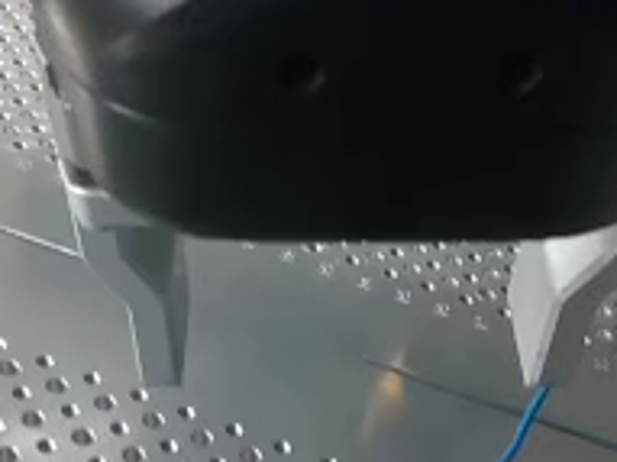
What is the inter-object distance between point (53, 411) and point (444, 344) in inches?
7.28

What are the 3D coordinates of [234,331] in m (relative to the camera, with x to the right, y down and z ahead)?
(-0.032, 0.044, 0.426)

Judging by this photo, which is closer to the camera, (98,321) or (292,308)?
(98,321)

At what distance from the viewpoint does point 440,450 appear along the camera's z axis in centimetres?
39.7

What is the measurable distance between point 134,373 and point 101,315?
36 mm

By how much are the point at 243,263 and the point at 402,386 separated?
9.9cm

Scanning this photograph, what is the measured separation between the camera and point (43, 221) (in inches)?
17.97

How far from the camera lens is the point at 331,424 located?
393mm

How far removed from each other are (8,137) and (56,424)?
0.202 meters

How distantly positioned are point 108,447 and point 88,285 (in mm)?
94

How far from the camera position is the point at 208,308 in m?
0.434

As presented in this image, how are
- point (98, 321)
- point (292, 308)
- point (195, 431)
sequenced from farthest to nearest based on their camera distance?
point (292, 308)
point (98, 321)
point (195, 431)

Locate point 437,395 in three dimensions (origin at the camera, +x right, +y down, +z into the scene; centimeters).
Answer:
(5.6, 7.2, 42.4)

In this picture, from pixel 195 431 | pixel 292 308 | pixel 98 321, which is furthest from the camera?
pixel 292 308

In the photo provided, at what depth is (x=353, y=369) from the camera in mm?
424

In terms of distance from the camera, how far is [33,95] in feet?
1.798

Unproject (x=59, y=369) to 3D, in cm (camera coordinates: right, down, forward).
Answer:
(-9.8, 5.5, 38.0)

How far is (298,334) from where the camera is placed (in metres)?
0.435

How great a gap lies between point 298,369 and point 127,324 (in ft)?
0.247

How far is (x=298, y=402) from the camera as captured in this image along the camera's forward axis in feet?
1.309

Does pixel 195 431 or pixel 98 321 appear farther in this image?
pixel 98 321

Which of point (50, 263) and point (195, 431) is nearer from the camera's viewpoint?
point (195, 431)

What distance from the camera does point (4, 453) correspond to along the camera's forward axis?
1.120 feet
